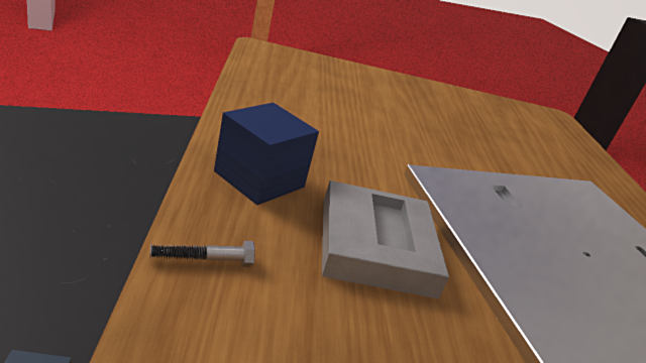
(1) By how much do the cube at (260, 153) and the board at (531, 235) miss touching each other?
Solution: 3.5in
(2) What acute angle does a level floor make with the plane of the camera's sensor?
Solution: 60 deg
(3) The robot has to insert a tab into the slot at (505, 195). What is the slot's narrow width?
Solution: 0.6in
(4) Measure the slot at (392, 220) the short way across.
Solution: 0.9in
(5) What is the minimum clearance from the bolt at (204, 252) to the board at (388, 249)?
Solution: 1.5in
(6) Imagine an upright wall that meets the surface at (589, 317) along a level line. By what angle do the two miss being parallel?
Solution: 90 deg
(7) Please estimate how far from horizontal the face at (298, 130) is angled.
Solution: 1 deg
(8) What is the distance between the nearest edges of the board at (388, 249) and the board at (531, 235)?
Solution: 0.5in
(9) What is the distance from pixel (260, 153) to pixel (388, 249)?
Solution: 3.8in
